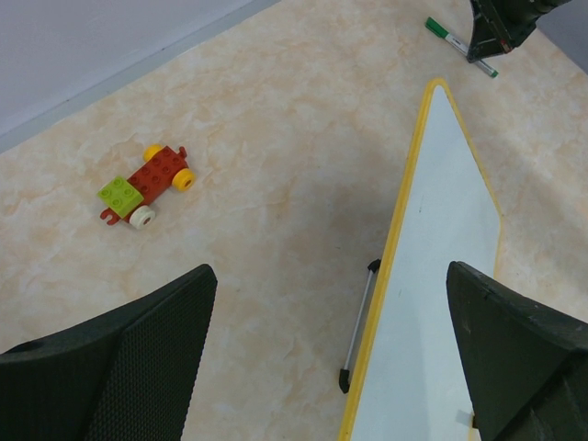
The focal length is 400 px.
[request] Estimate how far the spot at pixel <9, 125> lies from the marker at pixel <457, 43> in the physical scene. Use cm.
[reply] 62.2
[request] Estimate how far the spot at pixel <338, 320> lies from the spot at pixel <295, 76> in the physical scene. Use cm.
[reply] 33.9
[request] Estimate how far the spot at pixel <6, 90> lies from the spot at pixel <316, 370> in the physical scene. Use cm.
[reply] 46.0
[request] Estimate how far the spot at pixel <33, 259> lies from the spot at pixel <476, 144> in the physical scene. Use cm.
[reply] 57.8
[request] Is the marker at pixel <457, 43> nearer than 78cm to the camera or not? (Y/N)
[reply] Y
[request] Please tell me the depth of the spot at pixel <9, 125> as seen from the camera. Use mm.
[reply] 499
